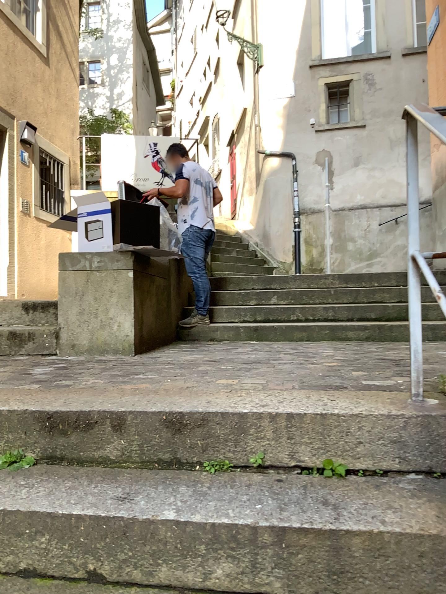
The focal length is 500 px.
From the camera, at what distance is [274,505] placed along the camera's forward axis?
1185 millimetres

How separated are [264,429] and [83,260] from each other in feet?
6.81

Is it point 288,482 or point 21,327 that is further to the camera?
point 21,327

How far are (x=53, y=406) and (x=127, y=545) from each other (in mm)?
555

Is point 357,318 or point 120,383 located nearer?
point 120,383

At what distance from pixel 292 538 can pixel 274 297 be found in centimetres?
372

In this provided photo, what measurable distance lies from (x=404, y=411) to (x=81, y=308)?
89.4 inches

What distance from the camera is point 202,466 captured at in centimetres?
147

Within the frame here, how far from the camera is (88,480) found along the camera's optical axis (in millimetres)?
1386

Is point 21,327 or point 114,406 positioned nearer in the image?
point 114,406

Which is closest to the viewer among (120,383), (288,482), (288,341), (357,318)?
(288,482)

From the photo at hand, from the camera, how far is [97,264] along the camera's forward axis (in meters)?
3.13

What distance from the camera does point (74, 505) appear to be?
48.4 inches

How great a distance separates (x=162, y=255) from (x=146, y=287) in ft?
0.79

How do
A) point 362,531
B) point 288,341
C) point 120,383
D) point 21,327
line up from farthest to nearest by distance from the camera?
point 288,341 → point 21,327 → point 120,383 → point 362,531

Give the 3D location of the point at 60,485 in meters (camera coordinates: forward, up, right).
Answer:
(1.36, -0.52, -0.45)

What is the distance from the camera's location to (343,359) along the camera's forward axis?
253 cm

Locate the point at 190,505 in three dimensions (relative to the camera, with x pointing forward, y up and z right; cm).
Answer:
(120, -51, -8)

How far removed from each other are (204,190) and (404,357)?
8.34 ft

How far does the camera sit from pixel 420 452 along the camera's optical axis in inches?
53.9

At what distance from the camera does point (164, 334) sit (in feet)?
12.6

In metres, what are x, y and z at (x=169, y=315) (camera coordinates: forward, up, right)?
(4.04, -0.17, -0.44)

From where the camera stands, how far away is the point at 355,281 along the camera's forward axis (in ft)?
16.0
